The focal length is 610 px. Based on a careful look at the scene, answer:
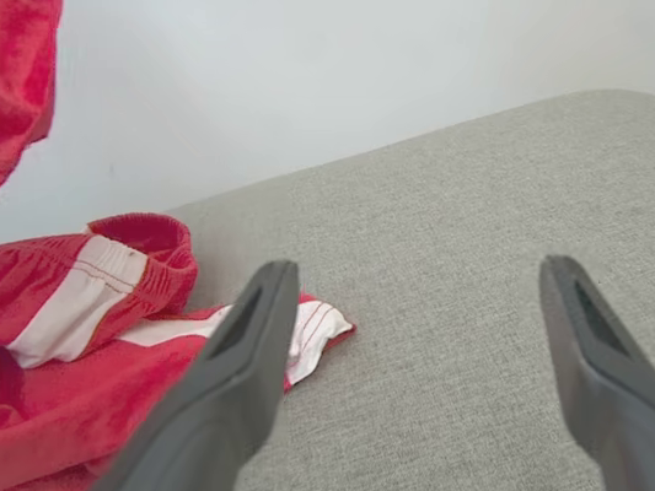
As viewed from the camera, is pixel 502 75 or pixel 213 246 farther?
pixel 502 75

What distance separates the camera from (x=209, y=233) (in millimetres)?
439

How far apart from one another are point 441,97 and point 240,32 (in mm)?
223

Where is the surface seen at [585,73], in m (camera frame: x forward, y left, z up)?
(0.673, -0.302, 0.205)

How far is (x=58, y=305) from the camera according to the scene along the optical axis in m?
0.251

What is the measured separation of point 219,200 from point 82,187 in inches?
10.52

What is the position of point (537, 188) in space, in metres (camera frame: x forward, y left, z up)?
(0.364, -0.132, 0.037)

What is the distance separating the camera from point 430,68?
0.664 meters

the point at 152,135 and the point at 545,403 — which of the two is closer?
the point at 545,403

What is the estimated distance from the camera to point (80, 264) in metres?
0.260

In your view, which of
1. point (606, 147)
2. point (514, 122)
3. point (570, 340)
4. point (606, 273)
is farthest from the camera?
point (514, 122)

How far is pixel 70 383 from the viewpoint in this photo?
24.6 cm

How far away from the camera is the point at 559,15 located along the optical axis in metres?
0.646

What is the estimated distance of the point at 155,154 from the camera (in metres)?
0.688

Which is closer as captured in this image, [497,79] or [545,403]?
[545,403]

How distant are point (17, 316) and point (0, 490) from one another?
62mm

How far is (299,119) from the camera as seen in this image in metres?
0.682

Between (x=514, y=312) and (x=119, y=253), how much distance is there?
172 millimetres

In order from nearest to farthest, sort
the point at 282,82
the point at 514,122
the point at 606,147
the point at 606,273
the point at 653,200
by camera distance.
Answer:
the point at 606,273, the point at 653,200, the point at 606,147, the point at 514,122, the point at 282,82

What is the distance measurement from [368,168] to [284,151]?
0.239 meters

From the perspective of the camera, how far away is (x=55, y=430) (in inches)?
8.98

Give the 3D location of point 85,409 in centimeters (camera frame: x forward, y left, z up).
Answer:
(23.1, 8.5, -5.9)

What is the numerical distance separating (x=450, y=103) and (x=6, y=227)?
0.495 meters
